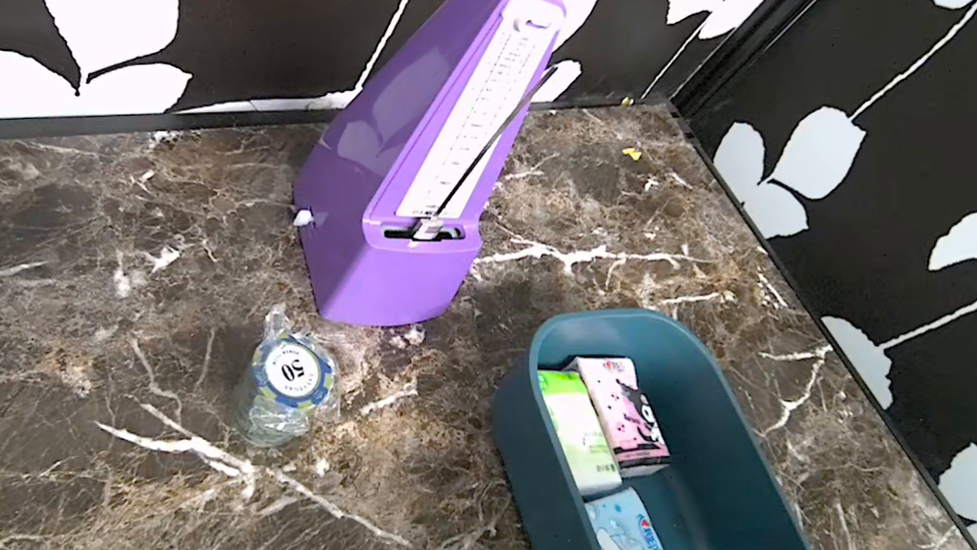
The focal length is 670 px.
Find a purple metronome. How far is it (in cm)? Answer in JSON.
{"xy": [409, 158], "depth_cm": 35.1}
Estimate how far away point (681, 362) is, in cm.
45.4
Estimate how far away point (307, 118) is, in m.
0.513
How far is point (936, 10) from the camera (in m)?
0.619
